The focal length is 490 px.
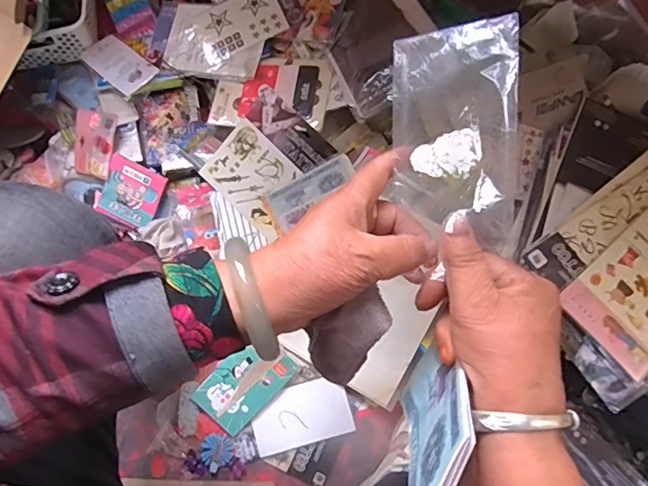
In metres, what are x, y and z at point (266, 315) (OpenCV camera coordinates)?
(-0.032, 0.040, 0.265)

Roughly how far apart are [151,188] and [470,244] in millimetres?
565

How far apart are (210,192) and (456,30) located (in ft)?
1.661

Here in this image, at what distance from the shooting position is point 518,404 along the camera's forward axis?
24.1cm

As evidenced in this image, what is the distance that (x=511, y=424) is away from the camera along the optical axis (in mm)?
241

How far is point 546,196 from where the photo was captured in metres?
0.658

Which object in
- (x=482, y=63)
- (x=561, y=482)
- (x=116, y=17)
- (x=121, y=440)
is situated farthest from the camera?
(x=116, y=17)

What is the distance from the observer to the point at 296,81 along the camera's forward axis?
0.730 metres

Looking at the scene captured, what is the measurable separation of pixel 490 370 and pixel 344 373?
0.334 ft

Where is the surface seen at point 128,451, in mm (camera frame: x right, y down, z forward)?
(-298, 317, 720)

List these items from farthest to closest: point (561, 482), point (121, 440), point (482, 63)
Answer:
point (121, 440), point (482, 63), point (561, 482)

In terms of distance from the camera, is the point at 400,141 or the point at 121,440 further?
the point at 121,440

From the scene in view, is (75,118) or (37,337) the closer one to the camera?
(37,337)

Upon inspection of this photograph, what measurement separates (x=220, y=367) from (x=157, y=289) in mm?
486

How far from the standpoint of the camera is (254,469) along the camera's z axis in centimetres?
71.5

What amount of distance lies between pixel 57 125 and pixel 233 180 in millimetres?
326

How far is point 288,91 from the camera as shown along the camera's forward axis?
723 millimetres

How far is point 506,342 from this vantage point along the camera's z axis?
0.813 ft

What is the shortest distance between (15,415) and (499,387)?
24.4 cm

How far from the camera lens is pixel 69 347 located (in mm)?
241

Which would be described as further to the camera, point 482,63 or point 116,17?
point 116,17

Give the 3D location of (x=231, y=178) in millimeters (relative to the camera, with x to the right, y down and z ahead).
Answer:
(-144, -99, 736)

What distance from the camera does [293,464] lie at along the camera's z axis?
0.723 meters
